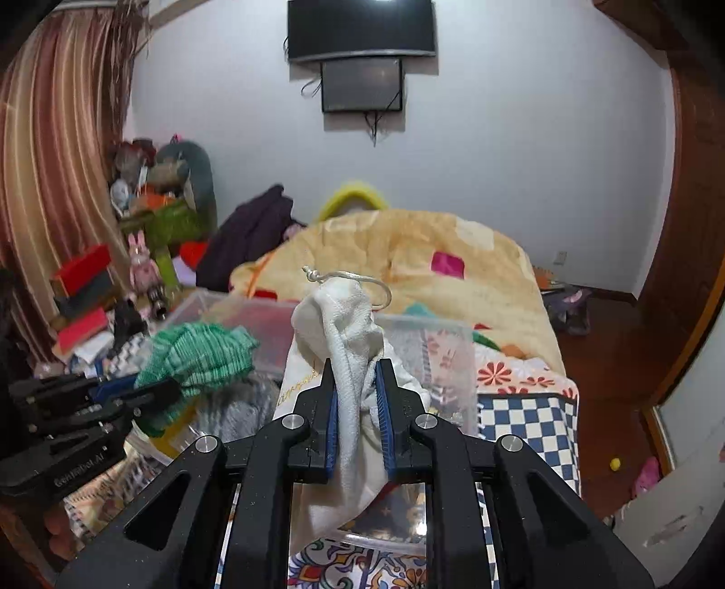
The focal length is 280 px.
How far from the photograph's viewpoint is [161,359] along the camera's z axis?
0.154 m

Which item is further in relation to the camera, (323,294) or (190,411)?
(190,411)

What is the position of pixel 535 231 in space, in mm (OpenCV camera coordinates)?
(1060, -403, 1355)

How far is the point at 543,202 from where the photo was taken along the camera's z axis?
1.248 metres

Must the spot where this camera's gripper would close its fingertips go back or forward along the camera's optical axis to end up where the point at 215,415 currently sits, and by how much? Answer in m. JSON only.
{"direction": "forward", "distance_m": 0.042}

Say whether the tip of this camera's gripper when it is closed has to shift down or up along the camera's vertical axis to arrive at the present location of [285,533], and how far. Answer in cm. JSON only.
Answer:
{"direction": "down", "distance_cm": 1.7}

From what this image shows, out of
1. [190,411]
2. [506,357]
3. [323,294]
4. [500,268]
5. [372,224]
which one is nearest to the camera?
[323,294]

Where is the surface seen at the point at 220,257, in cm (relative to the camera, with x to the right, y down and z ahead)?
(-40.4, -13.2, 77.6)

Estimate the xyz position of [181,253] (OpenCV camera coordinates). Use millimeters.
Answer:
(-737, -202, 1026)

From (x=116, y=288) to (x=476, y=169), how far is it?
1.799 meters

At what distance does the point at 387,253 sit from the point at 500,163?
103.3 cm

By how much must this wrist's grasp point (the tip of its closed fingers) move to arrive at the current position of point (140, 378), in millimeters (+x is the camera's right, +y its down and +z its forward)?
(-146, 16, 15)

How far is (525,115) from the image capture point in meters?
1.008

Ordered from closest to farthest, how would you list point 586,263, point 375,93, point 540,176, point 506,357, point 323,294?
point 323,294 → point 506,357 → point 375,93 → point 540,176 → point 586,263

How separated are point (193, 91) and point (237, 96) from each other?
363mm

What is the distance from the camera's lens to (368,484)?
0.094m

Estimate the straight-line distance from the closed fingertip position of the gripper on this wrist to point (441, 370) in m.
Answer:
0.131

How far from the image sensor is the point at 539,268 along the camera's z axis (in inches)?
52.73

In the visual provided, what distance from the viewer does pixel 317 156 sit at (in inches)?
53.66

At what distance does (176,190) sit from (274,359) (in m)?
1.680

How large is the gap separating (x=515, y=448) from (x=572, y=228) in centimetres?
182.5

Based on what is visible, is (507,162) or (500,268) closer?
(500,268)

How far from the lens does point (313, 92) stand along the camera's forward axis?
1.158 metres

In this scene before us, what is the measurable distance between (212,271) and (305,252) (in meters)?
0.298

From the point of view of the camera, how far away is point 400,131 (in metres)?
1.217

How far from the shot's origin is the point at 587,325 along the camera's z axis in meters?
1.149

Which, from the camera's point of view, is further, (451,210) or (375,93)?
(451,210)
